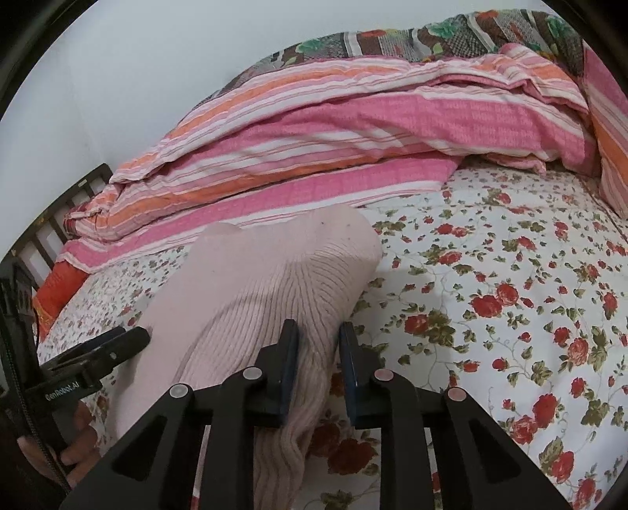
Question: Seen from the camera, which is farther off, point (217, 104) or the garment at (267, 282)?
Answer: Probably point (217, 104).

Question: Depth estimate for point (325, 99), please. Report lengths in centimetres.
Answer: 28.1 centimetres.

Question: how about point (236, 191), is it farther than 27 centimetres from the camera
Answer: Yes

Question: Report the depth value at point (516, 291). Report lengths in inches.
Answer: Roughly 5.4 inches from the viewpoint.

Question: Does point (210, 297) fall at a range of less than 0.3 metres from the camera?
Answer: Yes

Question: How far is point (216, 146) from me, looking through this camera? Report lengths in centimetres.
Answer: That's 35.6 centimetres.

